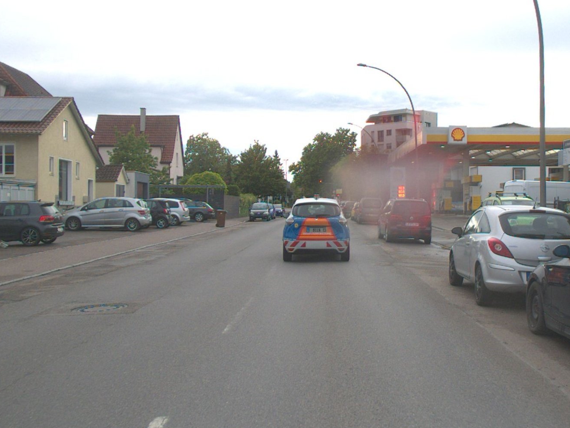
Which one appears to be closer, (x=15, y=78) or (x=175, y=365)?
(x=175, y=365)

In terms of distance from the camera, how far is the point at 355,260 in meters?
17.8

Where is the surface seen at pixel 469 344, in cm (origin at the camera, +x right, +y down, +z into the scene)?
(195, 132, 728)

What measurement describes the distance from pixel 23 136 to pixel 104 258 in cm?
1609

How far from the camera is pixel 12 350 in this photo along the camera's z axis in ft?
25.3

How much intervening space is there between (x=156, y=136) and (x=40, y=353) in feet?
236

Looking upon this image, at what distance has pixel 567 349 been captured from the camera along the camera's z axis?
7042 mm

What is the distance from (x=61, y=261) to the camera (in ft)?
62.6

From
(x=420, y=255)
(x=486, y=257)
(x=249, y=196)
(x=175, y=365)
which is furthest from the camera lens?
(x=249, y=196)

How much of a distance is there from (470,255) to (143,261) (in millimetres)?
10154

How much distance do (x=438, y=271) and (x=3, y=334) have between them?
9.31m

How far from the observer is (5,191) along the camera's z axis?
101 ft

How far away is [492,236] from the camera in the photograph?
399 inches

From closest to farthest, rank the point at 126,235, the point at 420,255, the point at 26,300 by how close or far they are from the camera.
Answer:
the point at 26,300 → the point at 420,255 → the point at 126,235

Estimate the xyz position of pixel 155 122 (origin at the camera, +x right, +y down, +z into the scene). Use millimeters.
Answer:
(-14341, -9803, 79025)

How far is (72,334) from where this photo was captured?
8541 millimetres

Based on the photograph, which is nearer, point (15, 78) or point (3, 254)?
point (3, 254)

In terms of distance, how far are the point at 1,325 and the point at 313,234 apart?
8.76 meters

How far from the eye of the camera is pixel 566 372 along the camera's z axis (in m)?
6.08

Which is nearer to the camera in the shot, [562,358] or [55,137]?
[562,358]

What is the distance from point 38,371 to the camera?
6.66 metres

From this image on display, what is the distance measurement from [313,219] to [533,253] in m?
7.78

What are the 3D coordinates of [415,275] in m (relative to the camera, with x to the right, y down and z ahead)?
(2.68, 1.20, 14.14)
